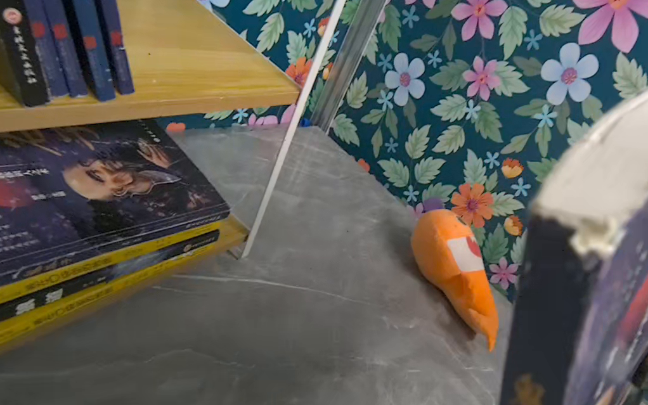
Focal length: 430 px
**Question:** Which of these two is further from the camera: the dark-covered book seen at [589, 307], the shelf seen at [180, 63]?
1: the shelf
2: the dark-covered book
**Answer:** 1

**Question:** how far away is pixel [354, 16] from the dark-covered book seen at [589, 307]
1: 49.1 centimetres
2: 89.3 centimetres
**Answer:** 2

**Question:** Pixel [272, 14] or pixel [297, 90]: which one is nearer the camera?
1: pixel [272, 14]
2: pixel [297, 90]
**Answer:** 2

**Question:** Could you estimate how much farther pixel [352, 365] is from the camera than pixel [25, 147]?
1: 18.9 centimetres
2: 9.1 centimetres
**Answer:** 2

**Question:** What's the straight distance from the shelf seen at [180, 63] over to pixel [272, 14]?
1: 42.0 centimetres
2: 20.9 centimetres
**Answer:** 1

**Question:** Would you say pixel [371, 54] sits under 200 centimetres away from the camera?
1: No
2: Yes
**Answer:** 2

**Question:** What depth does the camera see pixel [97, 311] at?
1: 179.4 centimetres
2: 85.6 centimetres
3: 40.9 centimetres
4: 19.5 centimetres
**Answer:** 3

